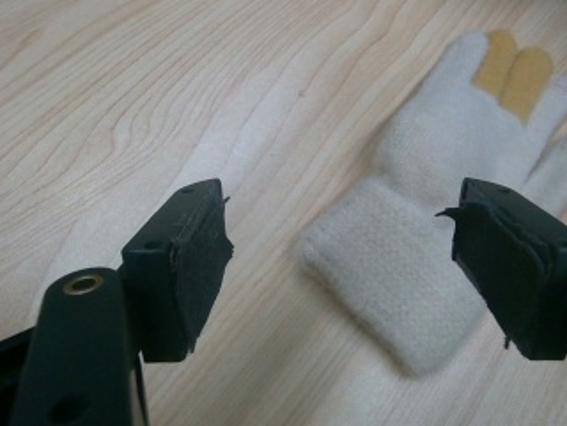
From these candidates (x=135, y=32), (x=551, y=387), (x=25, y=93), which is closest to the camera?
(x=551, y=387)

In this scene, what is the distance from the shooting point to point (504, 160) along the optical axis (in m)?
0.183

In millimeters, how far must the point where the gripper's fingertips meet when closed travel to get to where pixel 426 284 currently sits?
57

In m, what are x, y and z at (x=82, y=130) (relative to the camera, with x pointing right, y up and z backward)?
(-0.092, 0.038, -0.183)

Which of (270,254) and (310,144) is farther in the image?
(310,144)

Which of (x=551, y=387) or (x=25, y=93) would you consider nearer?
(x=551, y=387)

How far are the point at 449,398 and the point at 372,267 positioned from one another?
6.2 cm

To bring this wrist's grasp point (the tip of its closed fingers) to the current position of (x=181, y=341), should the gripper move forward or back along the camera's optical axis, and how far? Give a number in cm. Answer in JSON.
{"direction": "back", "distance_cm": 3.3}

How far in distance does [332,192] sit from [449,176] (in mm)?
53

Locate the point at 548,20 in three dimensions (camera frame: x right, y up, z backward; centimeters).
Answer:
(18.1, 13.2, -24.6)

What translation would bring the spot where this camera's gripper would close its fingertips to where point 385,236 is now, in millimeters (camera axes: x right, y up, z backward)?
(22, -3, -42)

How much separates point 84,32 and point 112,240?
0.386 ft

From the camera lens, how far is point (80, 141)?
0.593 feet

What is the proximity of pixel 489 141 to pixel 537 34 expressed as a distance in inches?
4.94

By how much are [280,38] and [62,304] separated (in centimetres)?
19.1

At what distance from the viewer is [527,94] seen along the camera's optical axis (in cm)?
19.9

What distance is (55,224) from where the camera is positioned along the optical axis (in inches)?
6.49

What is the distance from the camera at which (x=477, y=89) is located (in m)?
0.186

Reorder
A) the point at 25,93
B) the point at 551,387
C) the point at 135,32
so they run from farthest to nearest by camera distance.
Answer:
the point at 135,32
the point at 25,93
the point at 551,387

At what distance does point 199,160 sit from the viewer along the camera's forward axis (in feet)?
0.596

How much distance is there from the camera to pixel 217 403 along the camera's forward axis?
0.143 meters

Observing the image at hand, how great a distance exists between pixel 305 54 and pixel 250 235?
0.365 feet

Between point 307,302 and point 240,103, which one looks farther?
point 240,103

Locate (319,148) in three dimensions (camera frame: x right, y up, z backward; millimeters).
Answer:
(18, 32, -190)

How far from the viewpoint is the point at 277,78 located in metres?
0.205

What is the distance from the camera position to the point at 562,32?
0.242m

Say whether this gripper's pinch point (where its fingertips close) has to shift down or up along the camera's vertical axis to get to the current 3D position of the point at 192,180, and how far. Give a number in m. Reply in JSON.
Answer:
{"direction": "up", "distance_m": 0.021}
